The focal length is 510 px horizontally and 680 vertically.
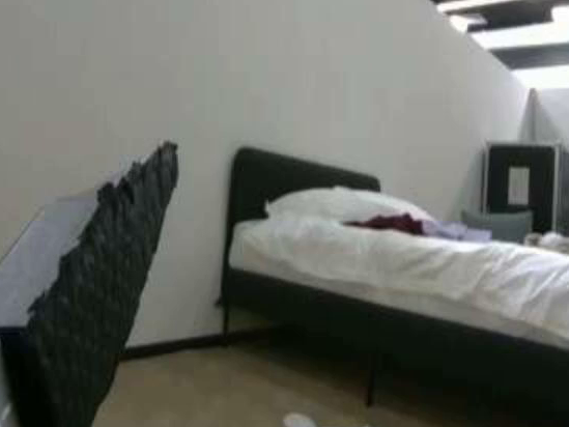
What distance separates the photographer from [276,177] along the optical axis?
2.916m

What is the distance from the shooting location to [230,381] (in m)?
2.275

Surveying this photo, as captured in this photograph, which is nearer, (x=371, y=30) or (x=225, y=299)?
(x=225, y=299)

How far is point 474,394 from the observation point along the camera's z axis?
1.831m

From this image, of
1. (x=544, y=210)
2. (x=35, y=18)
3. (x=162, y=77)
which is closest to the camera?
(x=35, y=18)

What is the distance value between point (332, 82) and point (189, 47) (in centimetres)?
107.7

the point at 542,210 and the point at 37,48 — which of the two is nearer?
the point at 37,48

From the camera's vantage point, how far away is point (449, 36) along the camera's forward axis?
4343mm

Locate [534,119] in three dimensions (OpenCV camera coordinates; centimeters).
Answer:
(297.0, -83.4, 568.1)

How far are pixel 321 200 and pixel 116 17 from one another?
46.47 inches

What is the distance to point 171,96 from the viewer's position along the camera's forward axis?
248.4cm

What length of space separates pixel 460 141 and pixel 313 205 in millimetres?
2478

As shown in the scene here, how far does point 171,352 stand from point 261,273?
20.43 inches

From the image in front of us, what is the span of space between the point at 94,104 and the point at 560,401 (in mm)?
1982

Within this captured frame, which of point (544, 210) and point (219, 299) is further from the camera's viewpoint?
point (544, 210)

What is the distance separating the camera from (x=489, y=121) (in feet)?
16.588

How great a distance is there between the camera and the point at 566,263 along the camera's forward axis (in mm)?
1621

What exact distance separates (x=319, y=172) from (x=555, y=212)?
2615 mm

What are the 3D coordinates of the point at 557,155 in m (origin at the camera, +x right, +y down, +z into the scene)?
(2.535, -0.398, 4.435)

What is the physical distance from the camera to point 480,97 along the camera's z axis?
4.843 metres

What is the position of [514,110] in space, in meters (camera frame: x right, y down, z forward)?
(2.633, -0.884, 5.490)

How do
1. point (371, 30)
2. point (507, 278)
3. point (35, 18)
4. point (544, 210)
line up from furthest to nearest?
1. point (544, 210)
2. point (371, 30)
3. point (35, 18)
4. point (507, 278)

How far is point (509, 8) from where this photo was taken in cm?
720.0
